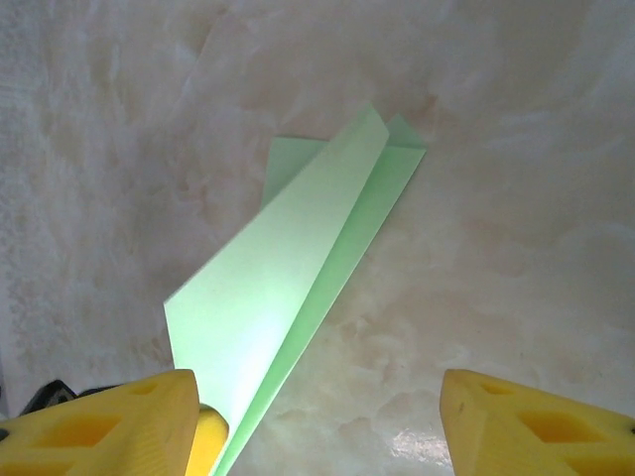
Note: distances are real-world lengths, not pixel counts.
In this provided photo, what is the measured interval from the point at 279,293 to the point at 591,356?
0.326 feet

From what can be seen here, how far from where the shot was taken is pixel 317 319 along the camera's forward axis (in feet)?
0.576

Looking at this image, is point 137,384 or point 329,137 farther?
point 329,137

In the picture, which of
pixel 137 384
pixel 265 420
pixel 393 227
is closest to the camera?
pixel 137 384

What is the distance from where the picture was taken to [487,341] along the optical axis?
12.9 cm

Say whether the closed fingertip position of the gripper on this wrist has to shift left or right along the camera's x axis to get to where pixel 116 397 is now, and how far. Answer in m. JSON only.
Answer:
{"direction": "left", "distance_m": 0.040}

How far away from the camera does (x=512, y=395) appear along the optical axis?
7.5 cm

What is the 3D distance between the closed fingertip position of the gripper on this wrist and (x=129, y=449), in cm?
4.4

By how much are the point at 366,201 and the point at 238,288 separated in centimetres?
5.9

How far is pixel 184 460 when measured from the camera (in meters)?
0.086

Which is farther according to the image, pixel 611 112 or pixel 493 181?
pixel 493 181

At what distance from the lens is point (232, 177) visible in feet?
0.677

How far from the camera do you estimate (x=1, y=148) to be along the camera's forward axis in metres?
0.493

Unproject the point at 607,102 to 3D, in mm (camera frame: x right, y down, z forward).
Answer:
(78, -38, 104)

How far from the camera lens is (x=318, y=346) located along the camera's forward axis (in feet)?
0.581

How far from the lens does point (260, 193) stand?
0.193 meters

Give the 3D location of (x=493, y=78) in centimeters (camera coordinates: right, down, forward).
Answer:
(5.5, -5.1, 12.2)

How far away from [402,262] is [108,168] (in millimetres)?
255

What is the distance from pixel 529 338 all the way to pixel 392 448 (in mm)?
73

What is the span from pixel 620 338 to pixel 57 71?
0.444m

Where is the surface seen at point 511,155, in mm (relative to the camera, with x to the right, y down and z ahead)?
(60, -27, 120)

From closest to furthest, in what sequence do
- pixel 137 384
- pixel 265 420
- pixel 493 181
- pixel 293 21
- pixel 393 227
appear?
pixel 137 384
pixel 493 181
pixel 393 227
pixel 293 21
pixel 265 420

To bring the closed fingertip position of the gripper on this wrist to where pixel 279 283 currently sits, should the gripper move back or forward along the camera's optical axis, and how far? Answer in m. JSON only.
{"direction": "forward", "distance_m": 0.049}

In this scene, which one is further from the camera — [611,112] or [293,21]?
[293,21]

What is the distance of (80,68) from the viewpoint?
319 mm

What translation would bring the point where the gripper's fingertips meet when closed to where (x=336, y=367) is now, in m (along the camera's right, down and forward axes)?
(0.008, 0.020, 0.078)

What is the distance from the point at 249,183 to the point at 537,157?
13.0 cm
